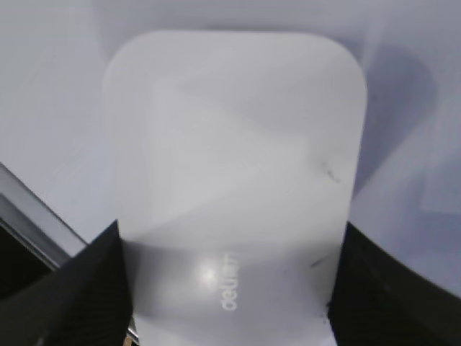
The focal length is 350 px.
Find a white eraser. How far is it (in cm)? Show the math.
Location: (234, 180)
Edges: (115, 188), (352, 188)
Apparent span = 352 − 115 = 237 px
Actual span ≈ 6.0 cm
Distance = focal length × actual span ÷ apparent span = 350 × 6.0 ÷ 237 = 8.9 cm
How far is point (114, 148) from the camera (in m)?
0.087
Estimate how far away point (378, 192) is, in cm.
13.1
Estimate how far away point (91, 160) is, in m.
0.140
